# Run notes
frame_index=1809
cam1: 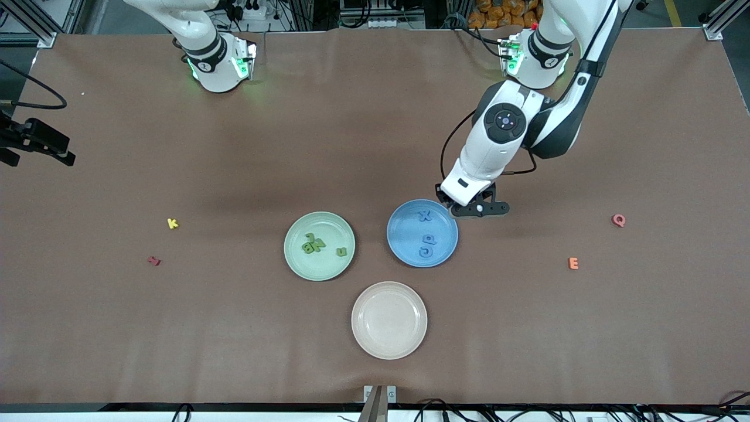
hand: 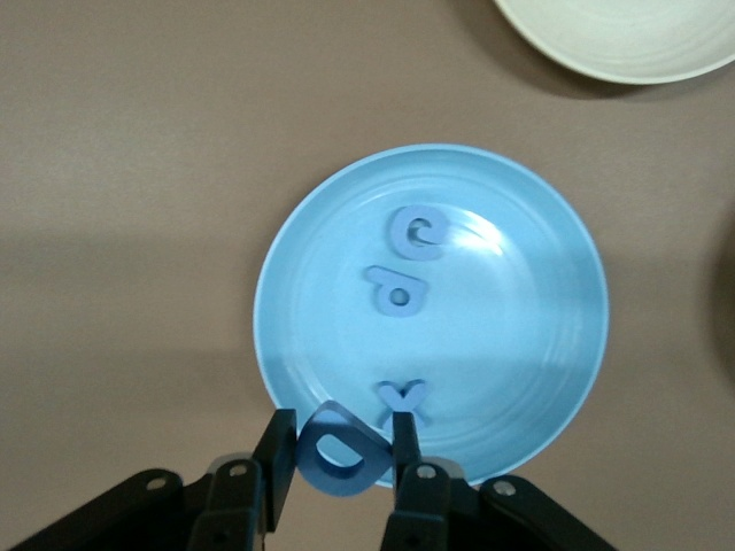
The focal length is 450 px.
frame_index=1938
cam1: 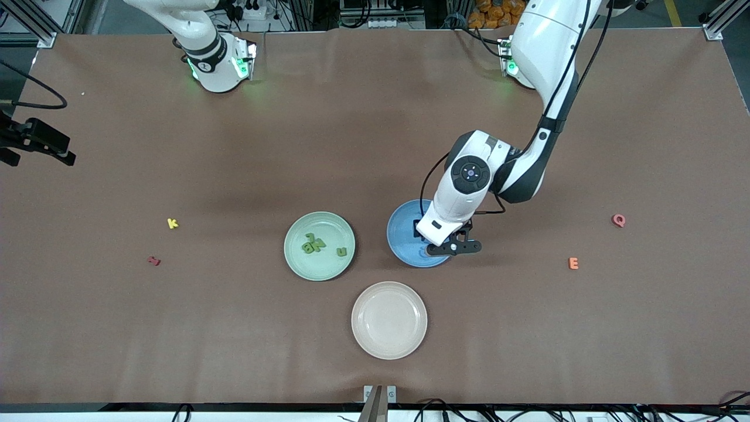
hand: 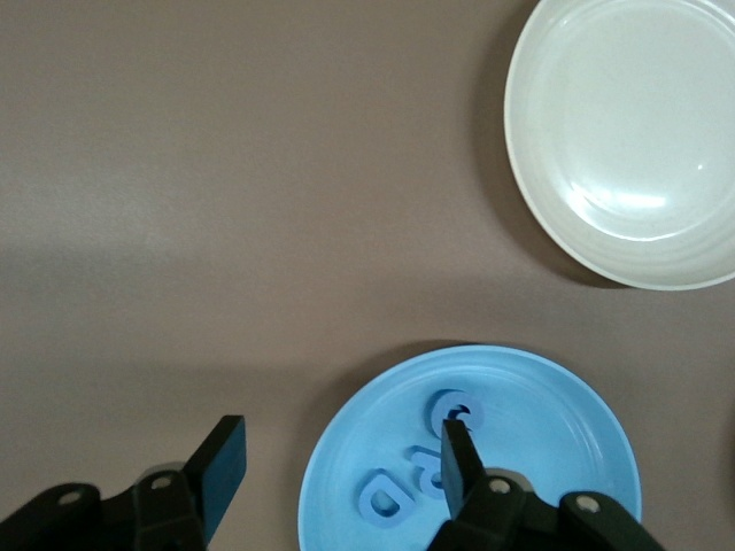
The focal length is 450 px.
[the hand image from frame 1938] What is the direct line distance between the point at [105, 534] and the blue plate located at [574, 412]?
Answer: 0.247 metres.
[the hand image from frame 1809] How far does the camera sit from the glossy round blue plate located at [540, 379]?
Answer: 0.271 metres.
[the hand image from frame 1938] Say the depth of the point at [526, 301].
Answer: 0.276 metres.
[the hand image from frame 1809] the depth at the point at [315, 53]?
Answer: 0.251 metres.
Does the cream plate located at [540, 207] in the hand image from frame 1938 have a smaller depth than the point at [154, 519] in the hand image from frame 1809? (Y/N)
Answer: N.
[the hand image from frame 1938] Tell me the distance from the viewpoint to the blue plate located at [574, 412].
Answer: 0.265 metres.
